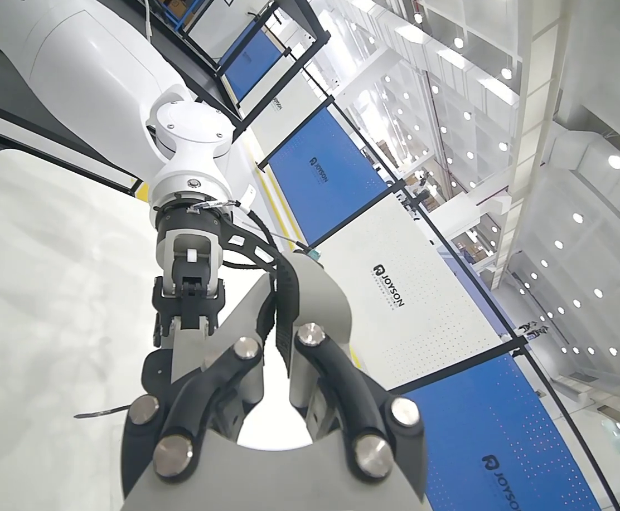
| est. distance the spot at x=443, y=315 to the spot at x=40, y=417 (meters) | 1.3 |
| the spot at x=40, y=417 depth value (meters) | 0.2 |
| depth to the spot at x=369, y=108 (meters) | 4.1 |
| 3D dist the spot at x=498, y=144 to the spot at x=369, y=108 (meters) | 1.8 |
| the spot at x=498, y=144/the spot at x=360, y=209 closer to camera | spot at x=360, y=209 |
| camera depth of the spot at x=443, y=315 (meters) | 1.3 |
